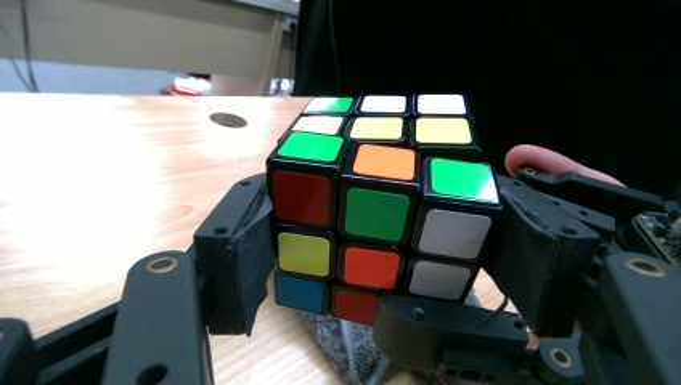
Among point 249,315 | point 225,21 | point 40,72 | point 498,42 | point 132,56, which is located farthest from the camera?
point 225,21

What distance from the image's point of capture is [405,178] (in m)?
0.081

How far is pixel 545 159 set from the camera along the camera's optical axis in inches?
7.21

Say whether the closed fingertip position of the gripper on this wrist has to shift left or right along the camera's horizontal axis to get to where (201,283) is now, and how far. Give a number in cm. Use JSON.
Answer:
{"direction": "left", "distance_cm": 3.8}

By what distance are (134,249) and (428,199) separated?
230 mm

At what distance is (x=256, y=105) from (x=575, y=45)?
0.792 metres

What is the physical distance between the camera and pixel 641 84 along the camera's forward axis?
750 mm

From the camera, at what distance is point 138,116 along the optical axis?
1.323 ft

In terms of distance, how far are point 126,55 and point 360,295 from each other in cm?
166.1

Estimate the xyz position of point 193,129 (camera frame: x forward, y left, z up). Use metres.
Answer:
(0.418, 0.176, 0.076)

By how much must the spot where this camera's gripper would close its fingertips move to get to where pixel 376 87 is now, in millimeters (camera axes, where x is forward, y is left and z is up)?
(1274, -136, 420)

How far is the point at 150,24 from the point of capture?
54.85 inches

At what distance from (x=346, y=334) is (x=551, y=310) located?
150 millimetres

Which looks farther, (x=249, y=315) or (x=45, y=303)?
(x=45, y=303)

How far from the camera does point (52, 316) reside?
0.605 feet

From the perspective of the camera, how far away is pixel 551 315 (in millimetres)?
69

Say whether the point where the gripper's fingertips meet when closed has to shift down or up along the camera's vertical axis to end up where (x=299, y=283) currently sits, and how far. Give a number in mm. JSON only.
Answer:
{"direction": "down", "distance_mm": 25}

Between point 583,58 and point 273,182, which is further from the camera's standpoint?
point 583,58

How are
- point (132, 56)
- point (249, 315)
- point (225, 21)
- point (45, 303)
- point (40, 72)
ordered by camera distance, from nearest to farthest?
point (249, 315) → point (45, 303) → point (40, 72) → point (132, 56) → point (225, 21)

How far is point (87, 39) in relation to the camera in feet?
4.179

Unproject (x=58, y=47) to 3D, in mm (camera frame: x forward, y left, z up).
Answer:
(1226, 998, 516)

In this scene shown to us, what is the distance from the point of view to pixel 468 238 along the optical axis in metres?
0.081

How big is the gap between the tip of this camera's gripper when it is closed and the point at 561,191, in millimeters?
95

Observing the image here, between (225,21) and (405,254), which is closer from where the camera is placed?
(405,254)

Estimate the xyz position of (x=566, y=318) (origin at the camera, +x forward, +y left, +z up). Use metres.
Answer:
(0.070, -0.046, -0.026)

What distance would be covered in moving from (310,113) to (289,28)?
1938mm

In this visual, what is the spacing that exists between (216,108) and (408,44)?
952 mm
